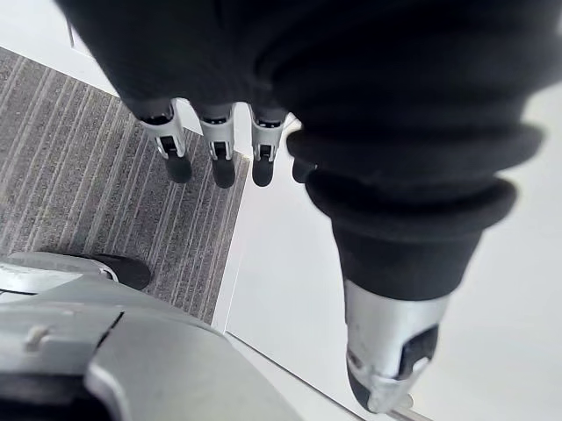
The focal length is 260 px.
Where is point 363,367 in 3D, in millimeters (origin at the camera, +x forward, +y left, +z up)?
(78, -22, -44)

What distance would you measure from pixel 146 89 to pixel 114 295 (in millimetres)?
140

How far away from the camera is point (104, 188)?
510mm

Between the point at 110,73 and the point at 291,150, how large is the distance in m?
0.053

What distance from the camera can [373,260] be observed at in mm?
62

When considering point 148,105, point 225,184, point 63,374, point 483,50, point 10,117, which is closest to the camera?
point 483,50

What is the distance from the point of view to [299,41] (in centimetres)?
4.4

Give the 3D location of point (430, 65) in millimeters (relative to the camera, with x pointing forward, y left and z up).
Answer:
(39, -21, 22)

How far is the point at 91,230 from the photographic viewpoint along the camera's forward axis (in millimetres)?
494

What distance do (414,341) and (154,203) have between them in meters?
0.577

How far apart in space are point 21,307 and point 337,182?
0.423 ft

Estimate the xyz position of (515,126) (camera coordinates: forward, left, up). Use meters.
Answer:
(0.044, -0.037, 0.015)

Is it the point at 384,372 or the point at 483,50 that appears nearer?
the point at 483,50

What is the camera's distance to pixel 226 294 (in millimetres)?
576

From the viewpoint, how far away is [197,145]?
59.9cm

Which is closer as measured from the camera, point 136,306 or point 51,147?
point 136,306

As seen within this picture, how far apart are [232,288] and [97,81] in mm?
482

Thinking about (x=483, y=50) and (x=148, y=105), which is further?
(x=148, y=105)

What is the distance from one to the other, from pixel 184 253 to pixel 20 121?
1.185ft

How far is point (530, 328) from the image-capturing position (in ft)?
0.472

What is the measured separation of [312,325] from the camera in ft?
1.058

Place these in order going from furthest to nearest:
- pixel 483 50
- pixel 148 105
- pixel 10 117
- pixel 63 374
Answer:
pixel 10 117 → pixel 148 105 → pixel 63 374 → pixel 483 50

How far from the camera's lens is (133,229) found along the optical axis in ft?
1.733
